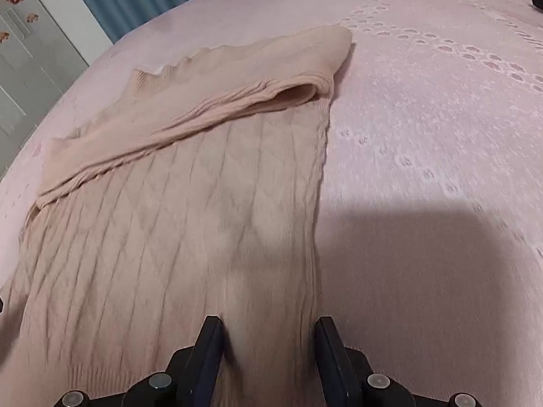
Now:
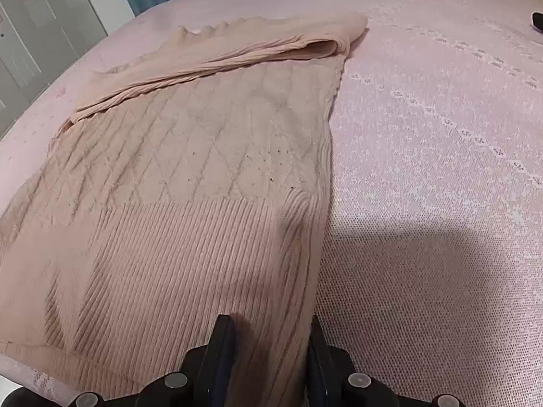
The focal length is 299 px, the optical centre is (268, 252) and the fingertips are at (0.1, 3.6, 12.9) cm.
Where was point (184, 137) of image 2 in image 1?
[138, 257]
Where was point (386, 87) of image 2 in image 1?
[390, 148]
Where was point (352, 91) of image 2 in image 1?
[343, 165]
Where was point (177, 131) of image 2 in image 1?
[129, 248]
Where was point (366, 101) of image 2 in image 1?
[363, 181]
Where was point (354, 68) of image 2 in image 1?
[343, 118]
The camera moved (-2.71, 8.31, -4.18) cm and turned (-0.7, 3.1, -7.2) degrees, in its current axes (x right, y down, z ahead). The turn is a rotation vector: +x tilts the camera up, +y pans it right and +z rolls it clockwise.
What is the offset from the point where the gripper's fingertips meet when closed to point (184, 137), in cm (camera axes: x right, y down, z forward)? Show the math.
Match in image 1: (138, 257)
Lens distortion: too large to triangulate
Depth by eye ~ 21.2 cm
Right of the camera ~ -6.5 cm
Down from the camera ~ -8.9 cm
From the fingertips = (right, down, depth) - fingertips = (-6.5, -8.9, 21.2) - (0.1, 3.6, 12.9) = (-6.6, -12.5, 8.3) cm
Is that point where the fingertips would close? no
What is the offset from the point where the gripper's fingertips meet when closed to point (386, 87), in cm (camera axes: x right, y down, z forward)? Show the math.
Match in image 1: (390, 148)
Lens distortion: too large to triangulate
Depth by eye ~ 21.0 cm
Right of the camera ~ 10.0 cm
Down from the camera ~ -14.0 cm
From the fingertips = (right, down, depth) - fingertips = (10.0, -14.0, 21.0) - (0.1, 3.6, 12.9) = (9.9, -17.6, 8.1) cm
Is that point where the fingertips would close? no
